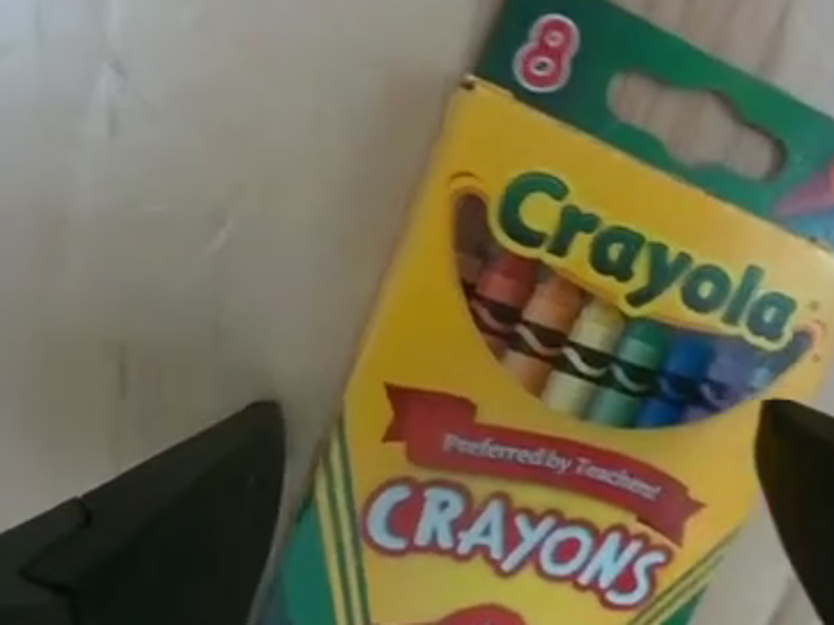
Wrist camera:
1. Distance between end-effector fingertips and the crayon box at column 609, row 403 (meters)? Answer in a sentence.
That's about 0.012 meters.
